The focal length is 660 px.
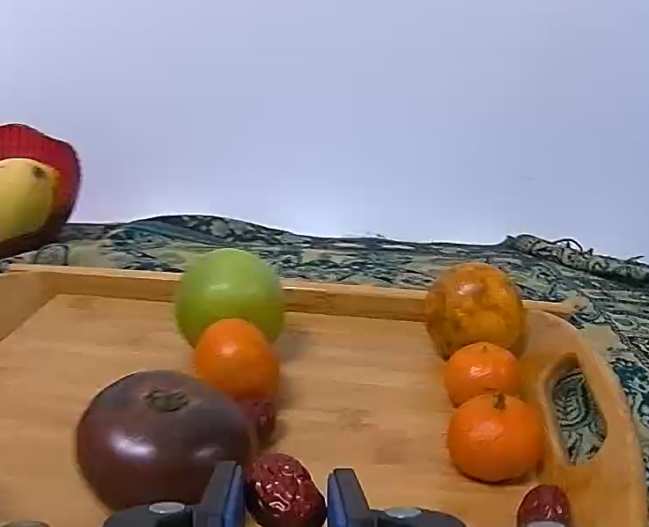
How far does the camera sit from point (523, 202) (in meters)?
0.732

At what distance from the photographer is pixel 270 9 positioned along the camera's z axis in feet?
2.302

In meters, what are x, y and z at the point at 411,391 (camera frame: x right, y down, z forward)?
(0.044, 0.064, 0.324)

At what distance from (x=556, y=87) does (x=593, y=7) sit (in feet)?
0.348

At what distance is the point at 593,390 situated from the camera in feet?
0.903

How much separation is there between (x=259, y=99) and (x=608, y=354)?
0.491m

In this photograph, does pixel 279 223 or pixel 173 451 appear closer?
pixel 173 451

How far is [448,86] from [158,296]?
436 millimetres

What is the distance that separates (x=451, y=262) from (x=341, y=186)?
21.2cm

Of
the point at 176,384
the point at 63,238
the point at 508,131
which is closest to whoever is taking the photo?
the point at 176,384

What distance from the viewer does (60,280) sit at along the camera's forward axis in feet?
1.421

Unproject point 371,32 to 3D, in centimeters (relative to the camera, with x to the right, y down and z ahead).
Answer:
(5.3, -25.7, 69.8)

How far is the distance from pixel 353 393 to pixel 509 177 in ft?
1.569

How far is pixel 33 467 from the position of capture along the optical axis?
0.253 meters

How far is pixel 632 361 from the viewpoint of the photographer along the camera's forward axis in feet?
1.244

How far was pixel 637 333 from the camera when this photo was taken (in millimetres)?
433

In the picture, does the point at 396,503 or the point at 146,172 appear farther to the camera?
the point at 146,172

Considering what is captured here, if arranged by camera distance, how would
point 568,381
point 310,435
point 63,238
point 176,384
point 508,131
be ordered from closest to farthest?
point 176,384
point 310,435
point 568,381
point 63,238
point 508,131

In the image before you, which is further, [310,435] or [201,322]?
[201,322]

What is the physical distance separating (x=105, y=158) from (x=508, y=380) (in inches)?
24.41

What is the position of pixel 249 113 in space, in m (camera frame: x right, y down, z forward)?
(-0.084, -0.173, 0.738)

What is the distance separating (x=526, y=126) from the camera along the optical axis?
2.324ft

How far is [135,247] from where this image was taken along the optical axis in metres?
0.590
